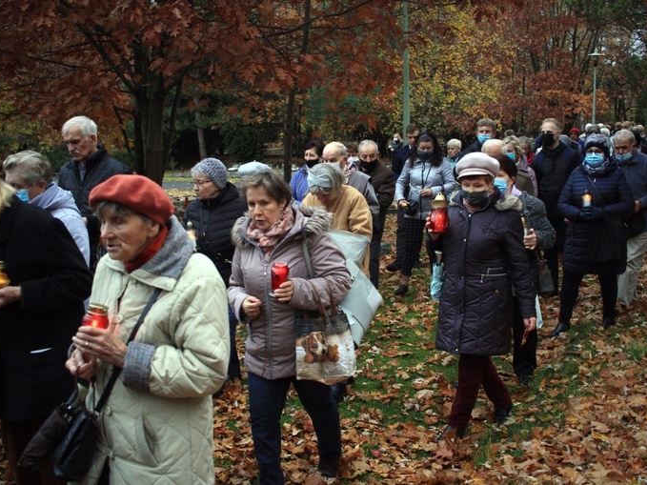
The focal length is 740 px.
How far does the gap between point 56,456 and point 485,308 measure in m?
3.50

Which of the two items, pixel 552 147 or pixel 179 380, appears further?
pixel 552 147

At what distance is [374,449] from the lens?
239 inches

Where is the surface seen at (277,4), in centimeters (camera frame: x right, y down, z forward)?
(-67, -349, 1089)

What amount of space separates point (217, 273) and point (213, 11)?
558 centimetres

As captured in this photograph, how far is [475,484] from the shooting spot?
16.8 ft

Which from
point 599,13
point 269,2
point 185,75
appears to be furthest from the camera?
point 599,13

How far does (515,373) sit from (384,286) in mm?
4761

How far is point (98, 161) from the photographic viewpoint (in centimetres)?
687

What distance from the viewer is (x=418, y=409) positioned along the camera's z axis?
7.00 m

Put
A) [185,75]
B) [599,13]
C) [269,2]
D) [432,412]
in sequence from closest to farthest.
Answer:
[432,412]
[269,2]
[185,75]
[599,13]

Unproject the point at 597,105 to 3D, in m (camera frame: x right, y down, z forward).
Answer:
(16.22, -8.11, 43.57)

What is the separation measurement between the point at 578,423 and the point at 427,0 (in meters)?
5.42

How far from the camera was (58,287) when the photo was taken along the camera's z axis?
4137mm

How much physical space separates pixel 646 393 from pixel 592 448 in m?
1.50

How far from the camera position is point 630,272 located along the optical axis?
953 centimetres

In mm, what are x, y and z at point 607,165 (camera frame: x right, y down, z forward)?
(3297, -896, 8559)

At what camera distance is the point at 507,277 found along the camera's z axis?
5822 mm

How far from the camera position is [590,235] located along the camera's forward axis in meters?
8.54

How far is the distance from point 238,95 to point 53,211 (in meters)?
8.87

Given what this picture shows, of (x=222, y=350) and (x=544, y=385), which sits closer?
(x=222, y=350)

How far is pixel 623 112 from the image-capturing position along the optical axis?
181 feet
